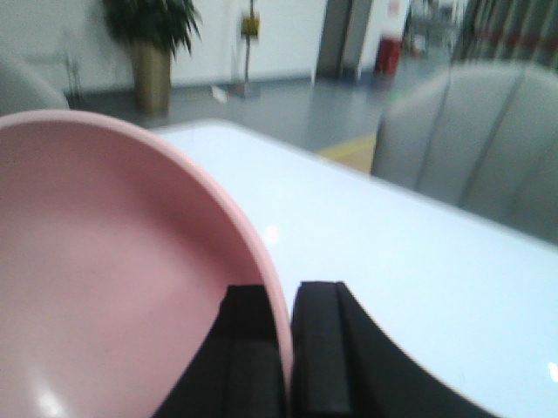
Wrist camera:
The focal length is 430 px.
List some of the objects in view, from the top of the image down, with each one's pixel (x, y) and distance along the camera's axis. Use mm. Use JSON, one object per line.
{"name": "gray upholstered chair", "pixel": [22, 88], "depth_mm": 848}
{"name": "gray upholstered chair", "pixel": [481, 139], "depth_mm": 1013}

